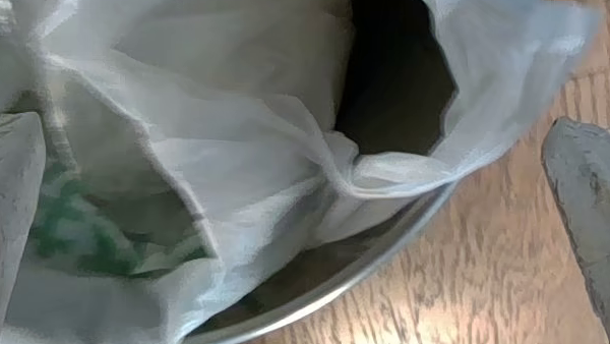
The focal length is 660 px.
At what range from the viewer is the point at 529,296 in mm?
502

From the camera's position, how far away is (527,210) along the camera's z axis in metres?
0.483

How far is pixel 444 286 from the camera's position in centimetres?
49.8

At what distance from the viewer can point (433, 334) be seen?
0.509m

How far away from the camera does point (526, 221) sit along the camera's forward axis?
485 mm

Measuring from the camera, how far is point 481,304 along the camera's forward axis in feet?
1.651

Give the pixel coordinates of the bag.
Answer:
(198,39)

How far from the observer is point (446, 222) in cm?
48.3

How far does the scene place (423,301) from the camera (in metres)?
0.501
